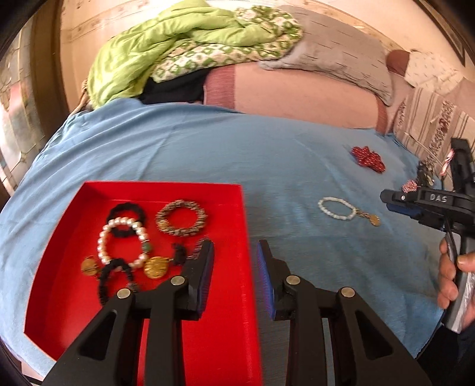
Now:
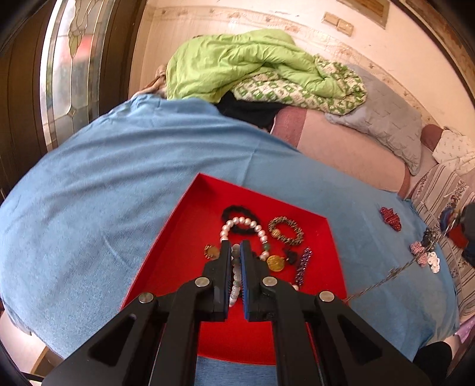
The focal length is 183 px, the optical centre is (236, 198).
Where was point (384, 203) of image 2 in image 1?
[357, 143]
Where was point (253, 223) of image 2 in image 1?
[130, 221]
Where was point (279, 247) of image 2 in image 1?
[168, 243]
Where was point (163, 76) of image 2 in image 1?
[86, 90]
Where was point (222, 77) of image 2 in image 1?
[134, 68]
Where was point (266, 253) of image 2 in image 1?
[144, 256]
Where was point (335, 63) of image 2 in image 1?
[254, 7]
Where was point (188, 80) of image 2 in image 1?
[104, 85]
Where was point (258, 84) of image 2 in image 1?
[175, 59]
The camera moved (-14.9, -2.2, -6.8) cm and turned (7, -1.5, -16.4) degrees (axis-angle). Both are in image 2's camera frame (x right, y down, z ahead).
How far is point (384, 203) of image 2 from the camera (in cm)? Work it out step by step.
Same point in image 1: (357, 143)
Lens distortion: too large to triangulate
Estimated depth ≈ 54.8 cm
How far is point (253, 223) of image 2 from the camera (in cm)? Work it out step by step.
Same point in image 1: (130, 221)
Lens distortion: too large to triangulate
Estimated depth ≈ 25.6 cm
